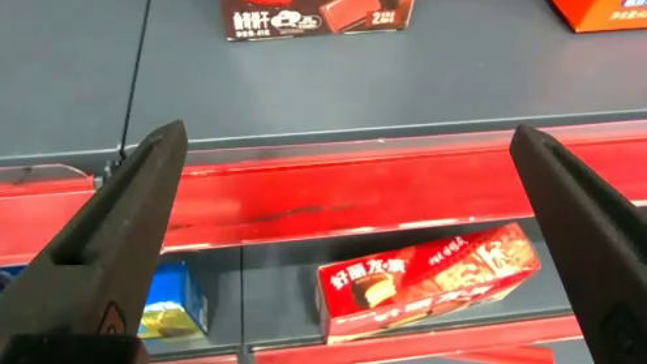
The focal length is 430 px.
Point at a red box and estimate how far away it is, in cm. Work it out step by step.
Location: (429, 281)
Endpoints: (327, 305), (538, 258)
Apparent size = √((538 − 327)² + (305 − 258)²) = 216 px
Physical size ≈ 23.9 cm
Depth = focal length × physical size ÷ apparent size = 430 × 23.9 ÷ 216 = 47.6 cm
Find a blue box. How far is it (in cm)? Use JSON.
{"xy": [167, 299], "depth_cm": 42.9}
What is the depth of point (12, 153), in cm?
17.3
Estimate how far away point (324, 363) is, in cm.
52.2
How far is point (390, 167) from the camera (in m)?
0.180
